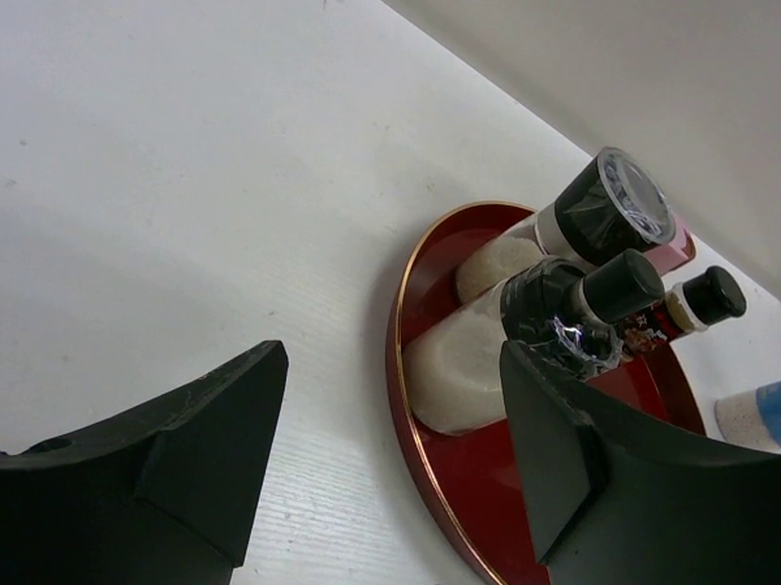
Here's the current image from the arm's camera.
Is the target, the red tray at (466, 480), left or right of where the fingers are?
right
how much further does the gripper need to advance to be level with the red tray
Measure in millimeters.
20 mm
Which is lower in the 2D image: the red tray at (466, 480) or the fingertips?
the red tray at (466, 480)
